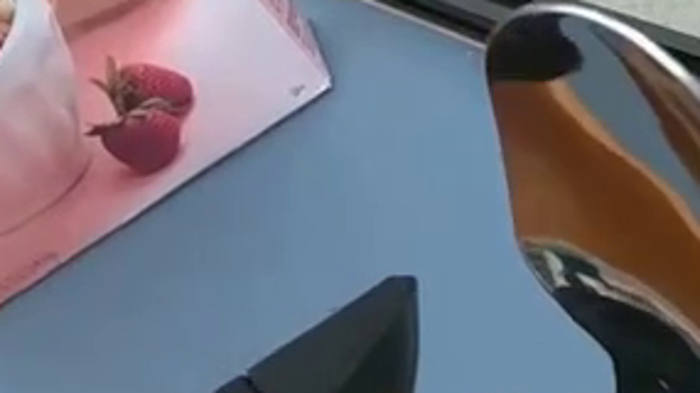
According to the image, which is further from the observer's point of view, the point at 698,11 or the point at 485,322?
the point at 698,11

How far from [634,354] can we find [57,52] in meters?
0.249

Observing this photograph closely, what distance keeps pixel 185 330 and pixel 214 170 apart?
0.228 feet

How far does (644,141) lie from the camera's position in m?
0.067

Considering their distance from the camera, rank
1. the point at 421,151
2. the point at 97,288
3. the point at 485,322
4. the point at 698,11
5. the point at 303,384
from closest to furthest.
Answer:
the point at 303,384 < the point at 485,322 < the point at 421,151 < the point at 97,288 < the point at 698,11

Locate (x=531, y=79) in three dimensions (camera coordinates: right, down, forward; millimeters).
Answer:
(17, -11, 73)

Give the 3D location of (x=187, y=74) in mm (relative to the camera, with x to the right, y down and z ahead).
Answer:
(-58, -45, 306)

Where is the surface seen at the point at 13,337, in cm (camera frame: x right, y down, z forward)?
(-13.3, 5.7, 35.1)

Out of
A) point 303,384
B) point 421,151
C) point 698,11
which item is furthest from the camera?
point 698,11

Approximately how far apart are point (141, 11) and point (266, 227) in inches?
3.52

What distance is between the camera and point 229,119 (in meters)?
0.324

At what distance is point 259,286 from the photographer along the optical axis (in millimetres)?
301

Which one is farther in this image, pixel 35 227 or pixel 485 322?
pixel 35 227

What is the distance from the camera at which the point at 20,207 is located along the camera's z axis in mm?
326

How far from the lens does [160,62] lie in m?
0.299

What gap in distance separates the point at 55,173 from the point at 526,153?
0.270m

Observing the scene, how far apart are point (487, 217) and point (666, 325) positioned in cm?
18.9

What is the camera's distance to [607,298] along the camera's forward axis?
8.3 cm

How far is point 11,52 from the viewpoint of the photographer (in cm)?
28.3

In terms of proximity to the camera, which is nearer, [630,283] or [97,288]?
[630,283]

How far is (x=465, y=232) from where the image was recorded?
26.7 centimetres

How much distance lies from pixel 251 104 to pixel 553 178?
9.97 inches

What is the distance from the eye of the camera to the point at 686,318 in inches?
2.95
